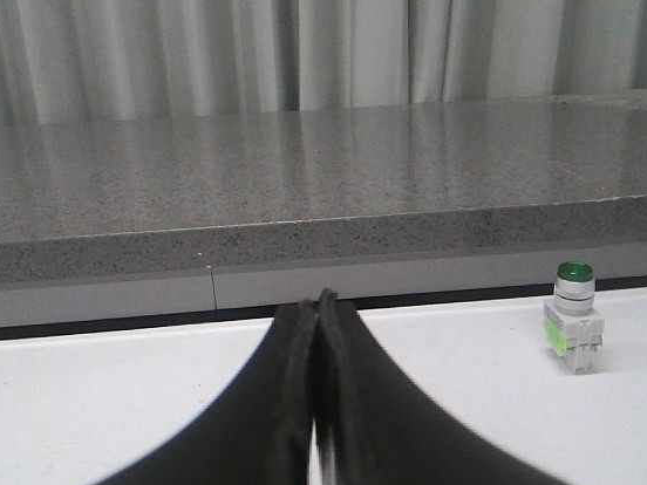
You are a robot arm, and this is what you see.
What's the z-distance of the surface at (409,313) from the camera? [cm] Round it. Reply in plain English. I'd estimate 54 centimetres.
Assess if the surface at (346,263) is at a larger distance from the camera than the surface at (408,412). Yes
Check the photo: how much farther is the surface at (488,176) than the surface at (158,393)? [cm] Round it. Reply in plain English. It's 16 centimetres deeper.
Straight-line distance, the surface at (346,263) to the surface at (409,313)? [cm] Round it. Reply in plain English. About 8 centimetres apart.
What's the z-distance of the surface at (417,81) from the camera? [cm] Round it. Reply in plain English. The surface at (417,81) sits about 110 centimetres away.
